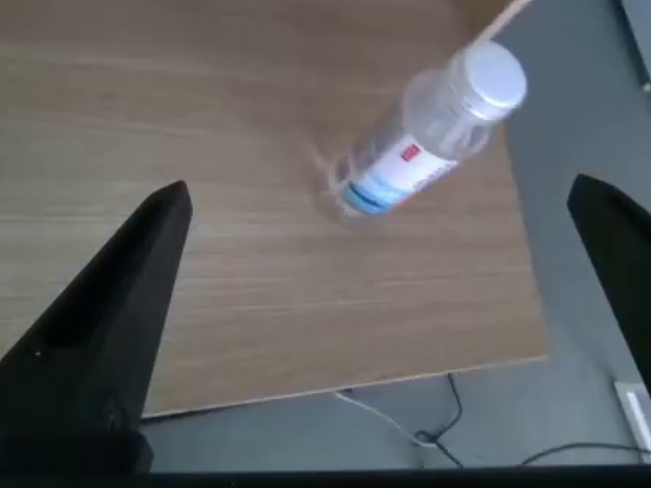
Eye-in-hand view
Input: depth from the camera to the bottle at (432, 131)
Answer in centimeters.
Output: 27.0 cm
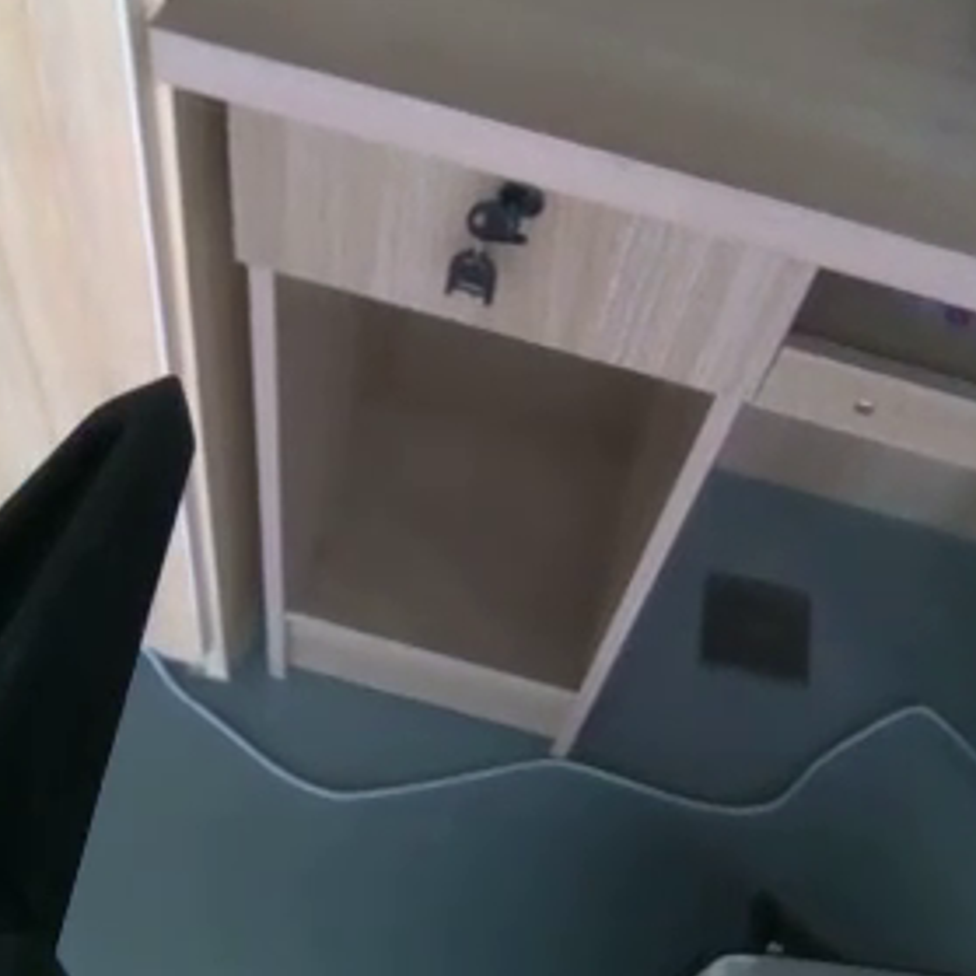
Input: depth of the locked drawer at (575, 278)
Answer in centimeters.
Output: 58.0 cm
